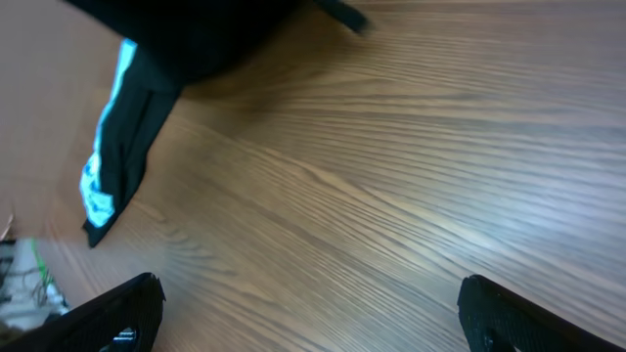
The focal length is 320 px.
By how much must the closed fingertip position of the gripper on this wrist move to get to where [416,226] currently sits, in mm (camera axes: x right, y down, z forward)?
(103, 15, 212)

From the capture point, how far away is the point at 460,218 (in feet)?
0.946

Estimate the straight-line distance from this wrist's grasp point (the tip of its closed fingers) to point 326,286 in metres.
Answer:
0.263

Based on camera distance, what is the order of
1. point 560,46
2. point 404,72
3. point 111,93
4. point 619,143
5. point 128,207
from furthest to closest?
point 111,93, point 128,207, point 404,72, point 560,46, point 619,143

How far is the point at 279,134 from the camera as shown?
426 millimetres

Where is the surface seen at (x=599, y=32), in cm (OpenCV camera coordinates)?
(24.1, -11.8, 26.2)

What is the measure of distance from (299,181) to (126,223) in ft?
1.247

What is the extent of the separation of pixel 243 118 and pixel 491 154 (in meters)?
0.328

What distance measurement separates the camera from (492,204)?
0.277 m

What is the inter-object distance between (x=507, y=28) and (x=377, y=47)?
5.19 inches

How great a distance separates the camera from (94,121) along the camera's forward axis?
0.737 m

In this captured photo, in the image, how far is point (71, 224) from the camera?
695 millimetres

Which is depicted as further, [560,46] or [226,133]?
[226,133]

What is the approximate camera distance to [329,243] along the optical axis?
1.156 feet

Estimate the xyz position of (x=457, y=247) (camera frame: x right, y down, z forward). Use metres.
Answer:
(0.132, 0.066, 0.284)

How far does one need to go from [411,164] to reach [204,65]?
326 millimetres

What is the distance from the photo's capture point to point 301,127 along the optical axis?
408 millimetres

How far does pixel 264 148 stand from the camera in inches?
17.11

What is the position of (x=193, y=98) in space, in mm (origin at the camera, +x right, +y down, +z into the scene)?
(-203, -132, 548)

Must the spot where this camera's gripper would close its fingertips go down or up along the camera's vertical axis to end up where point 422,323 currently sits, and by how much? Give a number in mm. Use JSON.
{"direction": "down", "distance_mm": 100}

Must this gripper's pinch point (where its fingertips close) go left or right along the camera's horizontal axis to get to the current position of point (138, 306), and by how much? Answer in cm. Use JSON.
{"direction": "left", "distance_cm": 4.5}

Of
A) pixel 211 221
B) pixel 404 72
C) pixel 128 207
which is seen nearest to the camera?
pixel 404 72

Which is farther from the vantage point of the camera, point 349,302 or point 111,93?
point 111,93

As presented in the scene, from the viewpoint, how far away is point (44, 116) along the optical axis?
73.5cm

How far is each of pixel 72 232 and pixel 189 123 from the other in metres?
0.405

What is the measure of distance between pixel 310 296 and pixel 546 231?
0.231 metres

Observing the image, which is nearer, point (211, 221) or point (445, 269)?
point (445, 269)
